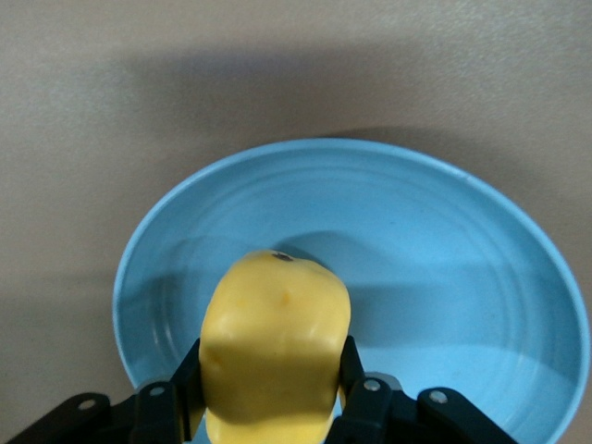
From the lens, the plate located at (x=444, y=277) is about 0.15 m away.
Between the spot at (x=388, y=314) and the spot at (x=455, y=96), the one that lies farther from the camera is the spot at (x=388, y=314).
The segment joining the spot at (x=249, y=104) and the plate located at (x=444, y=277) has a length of 0.11 m.
